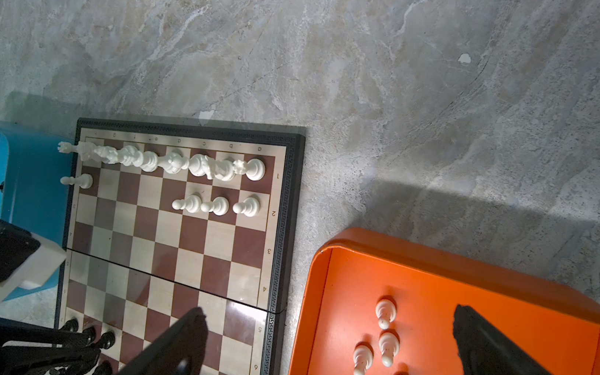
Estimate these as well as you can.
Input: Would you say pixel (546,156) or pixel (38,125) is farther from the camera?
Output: pixel (38,125)
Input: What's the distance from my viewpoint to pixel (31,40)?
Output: 398 mm
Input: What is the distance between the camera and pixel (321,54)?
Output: 222 mm
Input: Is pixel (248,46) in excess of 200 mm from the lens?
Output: yes
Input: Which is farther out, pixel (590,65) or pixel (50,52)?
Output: pixel (50,52)
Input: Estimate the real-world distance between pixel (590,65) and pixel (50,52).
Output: 593 mm
